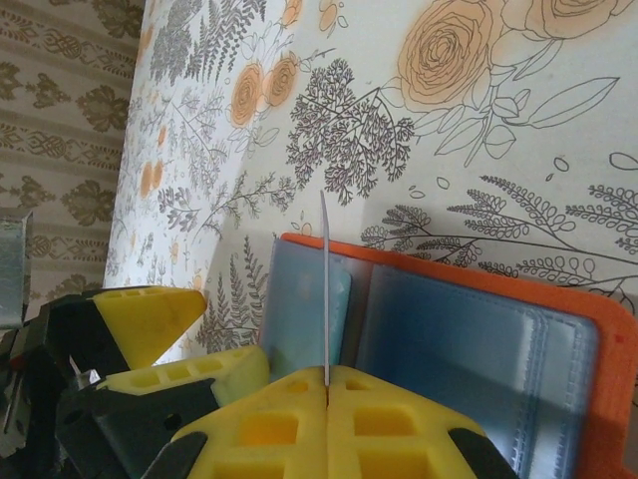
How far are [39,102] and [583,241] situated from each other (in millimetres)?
652

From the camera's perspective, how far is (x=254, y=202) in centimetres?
22.0

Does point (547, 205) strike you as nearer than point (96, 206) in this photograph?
Yes

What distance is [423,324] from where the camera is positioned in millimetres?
112

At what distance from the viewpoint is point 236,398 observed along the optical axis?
0.480ft

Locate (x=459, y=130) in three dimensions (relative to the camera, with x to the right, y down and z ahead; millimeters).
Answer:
(43, -34, 122)

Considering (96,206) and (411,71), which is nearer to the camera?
(411,71)

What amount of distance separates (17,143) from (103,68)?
6.25 inches

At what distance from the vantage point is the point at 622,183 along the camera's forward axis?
8.7 centimetres

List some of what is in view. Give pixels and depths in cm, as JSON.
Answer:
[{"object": "card holder", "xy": [469, 349], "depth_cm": 9.9}]

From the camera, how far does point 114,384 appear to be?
0.134 metres

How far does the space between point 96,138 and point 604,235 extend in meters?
0.644

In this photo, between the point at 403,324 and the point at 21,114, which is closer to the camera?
the point at 403,324

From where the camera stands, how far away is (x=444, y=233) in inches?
4.81

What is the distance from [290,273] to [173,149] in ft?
0.781

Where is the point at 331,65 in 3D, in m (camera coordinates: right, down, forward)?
(0.004, -0.080, 0.178)

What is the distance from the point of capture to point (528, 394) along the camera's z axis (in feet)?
0.283

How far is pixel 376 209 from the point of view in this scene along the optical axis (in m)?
0.146
